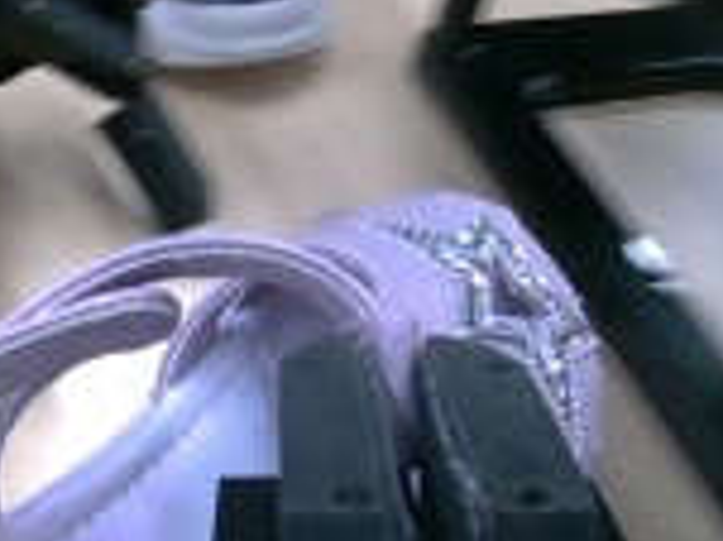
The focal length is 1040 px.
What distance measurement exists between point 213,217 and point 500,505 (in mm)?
255

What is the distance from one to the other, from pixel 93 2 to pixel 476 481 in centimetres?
24.0

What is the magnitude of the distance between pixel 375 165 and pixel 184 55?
0.073m

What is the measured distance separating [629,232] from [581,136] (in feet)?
0.209

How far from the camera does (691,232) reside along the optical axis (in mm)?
361

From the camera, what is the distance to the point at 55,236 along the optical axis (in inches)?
11.91

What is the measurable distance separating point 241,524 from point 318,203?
0.253 m

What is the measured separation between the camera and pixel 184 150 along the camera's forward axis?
29.8cm

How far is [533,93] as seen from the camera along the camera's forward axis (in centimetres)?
38.1

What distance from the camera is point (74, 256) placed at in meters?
0.299

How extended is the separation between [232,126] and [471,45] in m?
0.095

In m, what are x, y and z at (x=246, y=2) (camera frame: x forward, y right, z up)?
(0.346, -0.038, 0.087)

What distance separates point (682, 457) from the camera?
11.44 inches

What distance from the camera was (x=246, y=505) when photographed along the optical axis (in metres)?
0.088

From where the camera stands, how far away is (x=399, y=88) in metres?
0.386

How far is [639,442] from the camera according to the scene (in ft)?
0.956

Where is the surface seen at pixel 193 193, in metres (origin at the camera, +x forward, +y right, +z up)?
(0.299, -0.048, 0.021)

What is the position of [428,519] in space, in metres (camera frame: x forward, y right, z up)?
(0.088, 0.006, -0.021)
